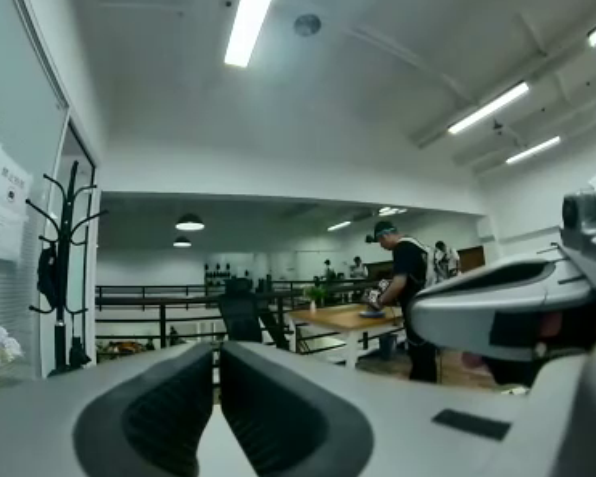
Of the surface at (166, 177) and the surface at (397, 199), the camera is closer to the surface at (166, 177).
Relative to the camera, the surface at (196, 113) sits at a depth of 8.4 feet.
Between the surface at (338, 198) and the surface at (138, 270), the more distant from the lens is the surface at (138, 270).
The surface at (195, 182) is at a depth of 7.9 feet.
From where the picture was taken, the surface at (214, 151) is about 8.5 feet away.
